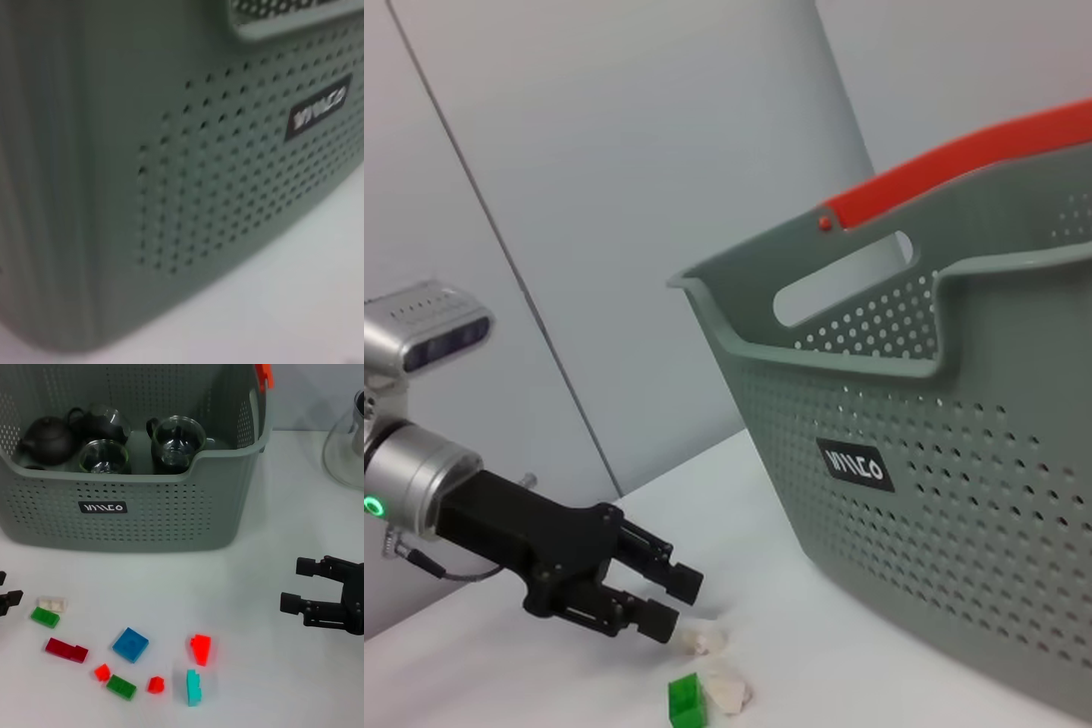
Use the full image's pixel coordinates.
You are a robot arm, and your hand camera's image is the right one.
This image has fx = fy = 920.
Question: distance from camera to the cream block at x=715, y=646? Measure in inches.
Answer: 20.5 in or so.

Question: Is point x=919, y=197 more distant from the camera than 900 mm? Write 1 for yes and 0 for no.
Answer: 0

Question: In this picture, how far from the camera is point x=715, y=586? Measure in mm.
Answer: It's roughly 589 mm from the lens.

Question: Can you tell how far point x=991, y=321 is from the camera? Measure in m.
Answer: Its depth is about 0.280 m.

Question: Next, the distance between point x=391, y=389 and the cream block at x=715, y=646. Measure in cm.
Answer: roughly 22.8 cm

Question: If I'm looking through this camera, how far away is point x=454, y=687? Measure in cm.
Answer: That's 60.8 cm.

